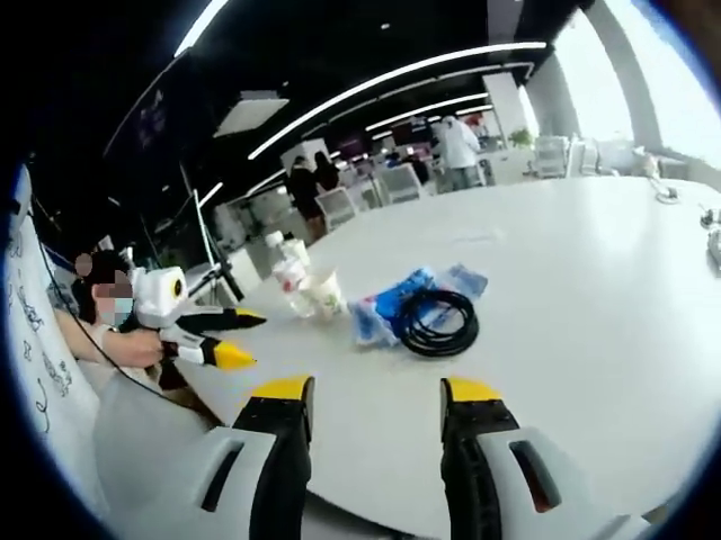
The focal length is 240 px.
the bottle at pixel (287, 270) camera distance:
0.420 metres
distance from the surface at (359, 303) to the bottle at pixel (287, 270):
0.154 metres
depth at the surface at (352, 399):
0.254 metres
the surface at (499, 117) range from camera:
3.881 metres
